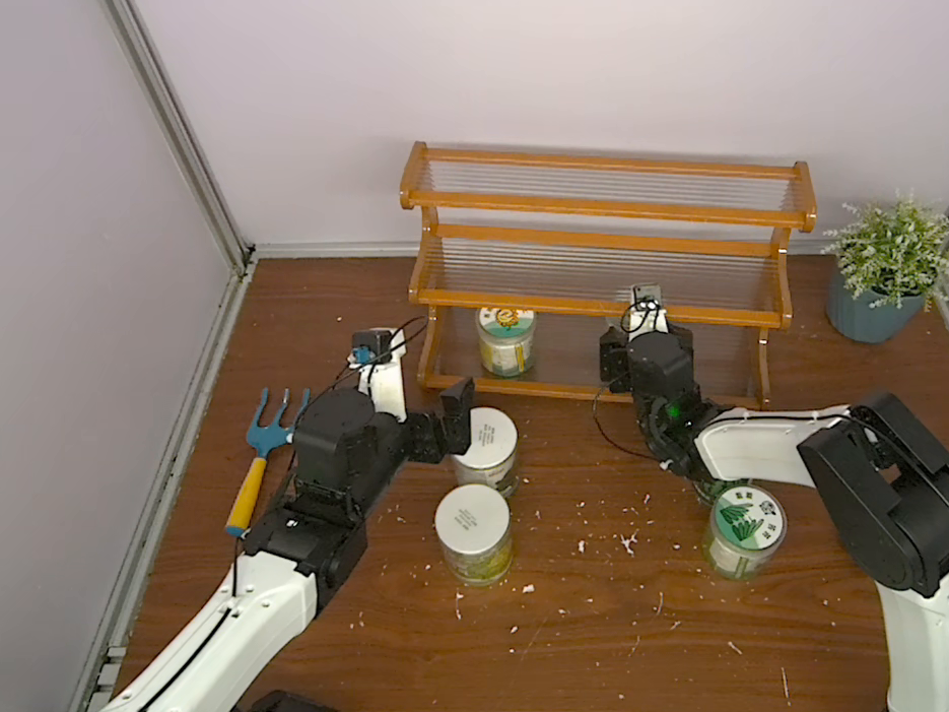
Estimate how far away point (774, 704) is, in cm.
79.8
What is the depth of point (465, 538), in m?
0.819
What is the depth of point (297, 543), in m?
0.591
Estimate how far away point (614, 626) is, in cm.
85.4
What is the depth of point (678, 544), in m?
0.911
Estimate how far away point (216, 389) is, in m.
1.079
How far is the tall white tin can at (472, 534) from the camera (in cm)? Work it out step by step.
Opposite edges: (472, 482), (472, 586)
Actual span ≈ 12.0 cm
Apparent span = 586 - 482 = 104 px
Focal length ≈ 740 px
Depth = focal length × actual span / apparent span = 740 × 12.0 / 104 = 85.4 cm
